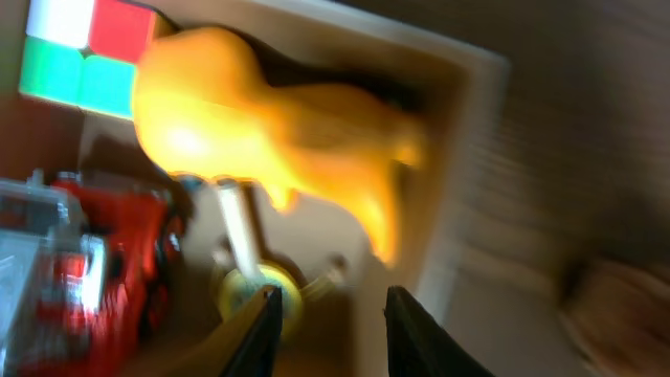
**Would a straight approach by the gripper miss the yellow toy by more than 50mm? Write 1 for yes and 0 for no.**
0

**Judging by the image, which way, down or up, should the yellow toy at pixel (x=308, y=139) go to reach the red toy at pixel (x=131, y=215)?**
down

**Seen in the photo, is the yellow toy at pixel (x=308, y=139) positioned left or right of the red toy at pixel (x=131, y=215)?**
right

